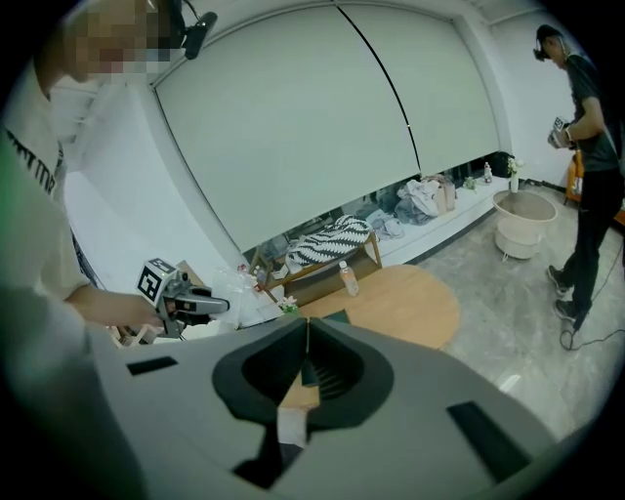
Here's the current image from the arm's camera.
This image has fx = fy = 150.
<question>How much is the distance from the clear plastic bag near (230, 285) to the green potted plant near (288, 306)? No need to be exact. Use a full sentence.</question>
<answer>Measured point to point, the clear plastic bag near (230, 285) and the green potted plant near (288, 306) are 50 cm apart.</answer>
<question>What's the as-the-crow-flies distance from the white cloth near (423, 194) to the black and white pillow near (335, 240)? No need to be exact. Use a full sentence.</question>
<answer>The actual distance between the white cloth near (423, 194) and the black and white pillow near (335, 240) is close to 96 cm.</answer>
